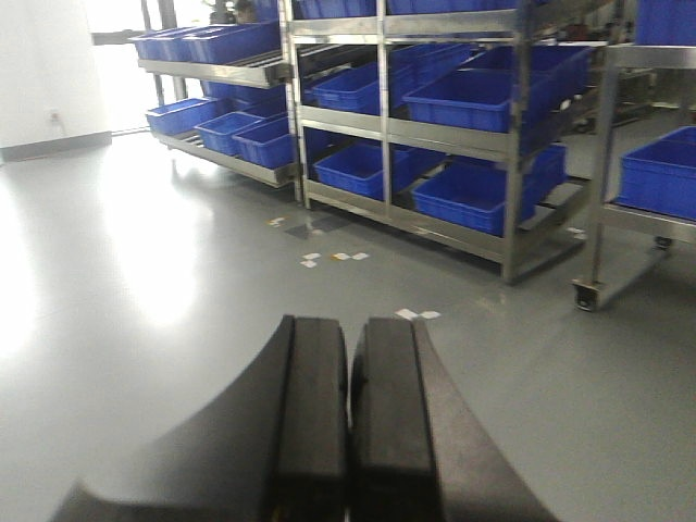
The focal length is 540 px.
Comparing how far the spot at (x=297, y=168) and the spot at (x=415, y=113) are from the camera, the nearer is the spot at (x=415, y=113).
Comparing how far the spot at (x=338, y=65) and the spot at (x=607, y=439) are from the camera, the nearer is the spot at (x=607, y=439).
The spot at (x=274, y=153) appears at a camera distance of 2.90 meters.
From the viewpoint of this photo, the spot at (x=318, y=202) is 3.02 meters away.
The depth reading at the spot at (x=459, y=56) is 2.71 meters.
